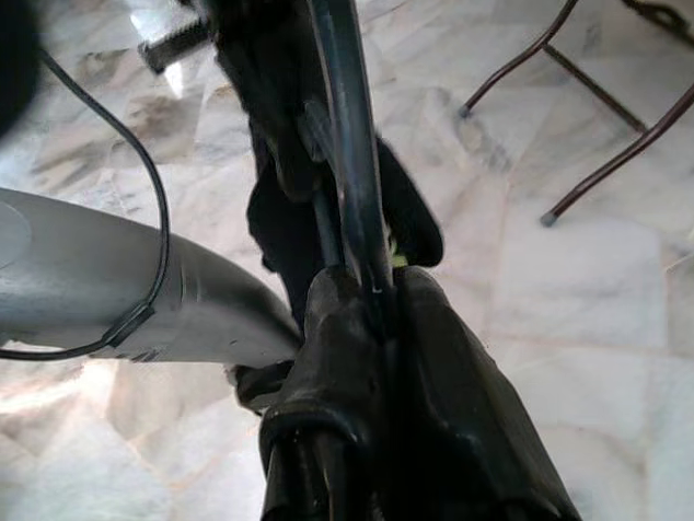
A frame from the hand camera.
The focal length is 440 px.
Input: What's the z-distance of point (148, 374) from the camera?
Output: approximately 92.4 centimeters
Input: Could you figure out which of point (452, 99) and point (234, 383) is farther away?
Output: point (452, 99)
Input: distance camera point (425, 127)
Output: approximately 116.5 centimeters
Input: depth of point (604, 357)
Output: approximately 74.9 centimeters
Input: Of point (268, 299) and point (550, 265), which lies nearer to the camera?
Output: point (268, 299)
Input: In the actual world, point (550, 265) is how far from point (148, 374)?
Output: approximately 85.0 centimeters
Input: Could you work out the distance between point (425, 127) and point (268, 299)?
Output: approximately 92.8 centimeters
